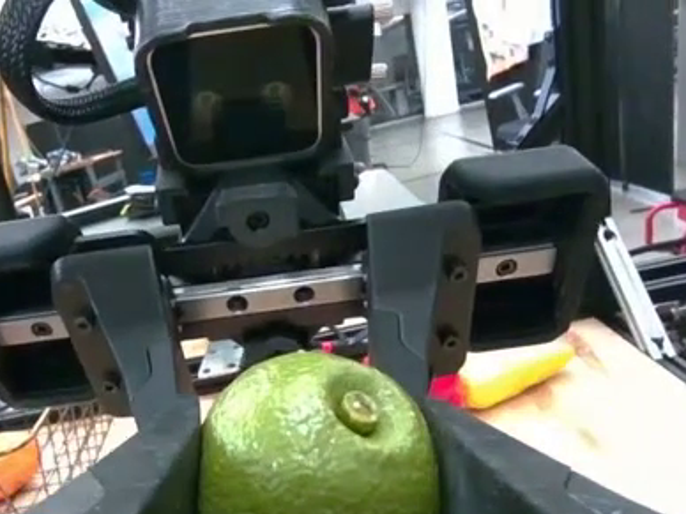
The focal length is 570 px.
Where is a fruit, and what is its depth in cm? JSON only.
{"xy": [319, 470], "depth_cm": 8.5}
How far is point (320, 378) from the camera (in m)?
0.09
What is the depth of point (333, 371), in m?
0.10
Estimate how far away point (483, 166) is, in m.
0.15
